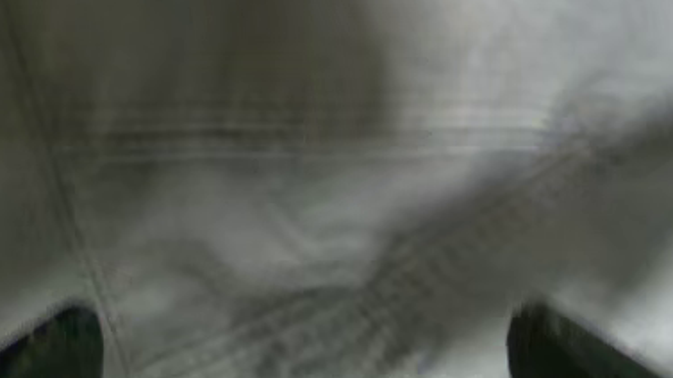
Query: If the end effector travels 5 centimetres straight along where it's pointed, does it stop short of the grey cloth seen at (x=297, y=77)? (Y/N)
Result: Y
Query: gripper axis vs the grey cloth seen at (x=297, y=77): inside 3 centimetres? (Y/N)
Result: Y
